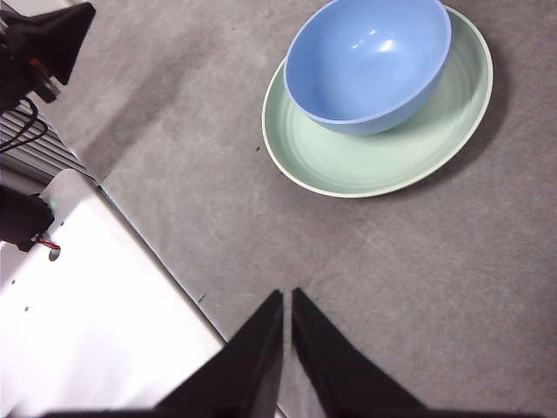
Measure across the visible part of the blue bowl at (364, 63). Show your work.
Actual size ~ 13.3 cm
Opposite edges: (285, 67), (443, 67)
Size in pixels = 443 - 285 = 158 px
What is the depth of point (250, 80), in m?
0.444
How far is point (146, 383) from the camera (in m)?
0.359
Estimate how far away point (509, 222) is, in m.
0.282
